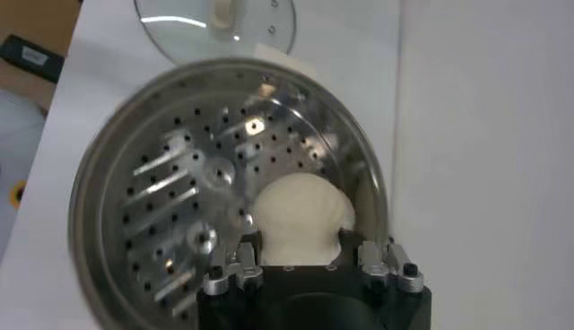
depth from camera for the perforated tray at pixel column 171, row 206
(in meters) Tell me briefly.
0.312 m from the camera.
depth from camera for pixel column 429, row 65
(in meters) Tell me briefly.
0.596 m from the camera.
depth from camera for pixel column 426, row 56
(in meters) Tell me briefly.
0.607 m from the camera.
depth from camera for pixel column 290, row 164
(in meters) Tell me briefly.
0.362 m from the camera.
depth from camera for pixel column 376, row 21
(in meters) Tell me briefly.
0.659 m from the camera.
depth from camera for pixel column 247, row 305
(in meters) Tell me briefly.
0.139 m from the camera.
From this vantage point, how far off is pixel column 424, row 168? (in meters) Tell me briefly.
I'd say 0.567 m.
